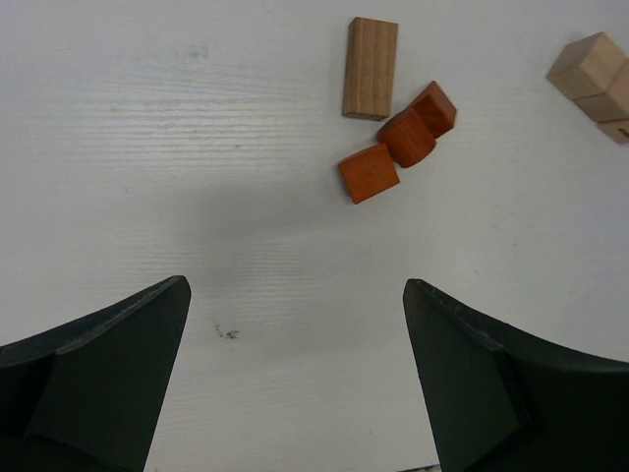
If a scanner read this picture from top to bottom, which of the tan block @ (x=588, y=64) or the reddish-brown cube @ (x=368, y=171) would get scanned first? the tan block
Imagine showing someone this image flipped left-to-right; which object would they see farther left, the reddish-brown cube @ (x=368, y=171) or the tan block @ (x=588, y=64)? the tan block
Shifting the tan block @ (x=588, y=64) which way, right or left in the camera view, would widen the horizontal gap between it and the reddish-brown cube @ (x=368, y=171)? right
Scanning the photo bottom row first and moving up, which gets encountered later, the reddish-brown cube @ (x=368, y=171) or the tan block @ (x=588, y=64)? the tan block
